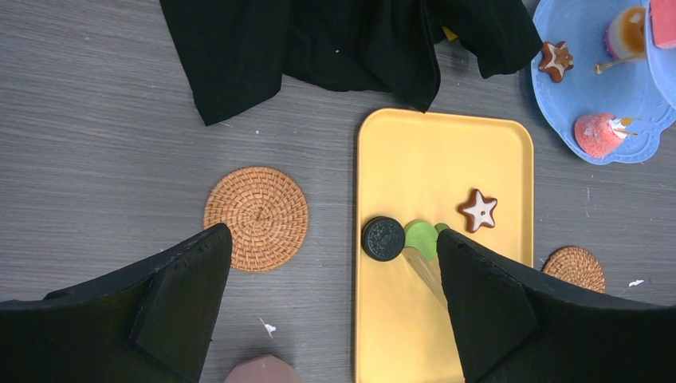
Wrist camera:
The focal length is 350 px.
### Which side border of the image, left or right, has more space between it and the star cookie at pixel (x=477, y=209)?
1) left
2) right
1) left

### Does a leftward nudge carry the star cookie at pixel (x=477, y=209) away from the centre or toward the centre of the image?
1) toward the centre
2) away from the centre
1) toward the centre

